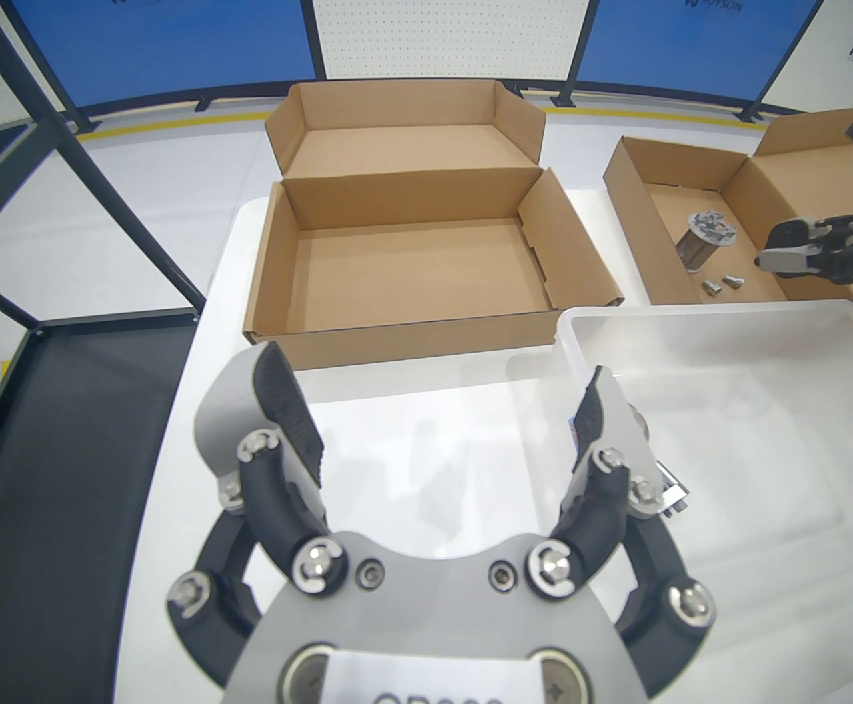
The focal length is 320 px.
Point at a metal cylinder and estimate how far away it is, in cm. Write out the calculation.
Position in the image: (709, 233)
Opposite edges: (688, 220), (713, 252)
Size in pixels = √((713 − 688)² + (252 − 220)²) = 41 px
True size ≈ 4.6 cm
Distance = focal length × true size / size in pixels = 320 × 4.6 / 41 = 35.9 cm
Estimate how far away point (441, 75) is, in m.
1.518
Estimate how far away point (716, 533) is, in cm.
24.8
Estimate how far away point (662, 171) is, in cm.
46.8
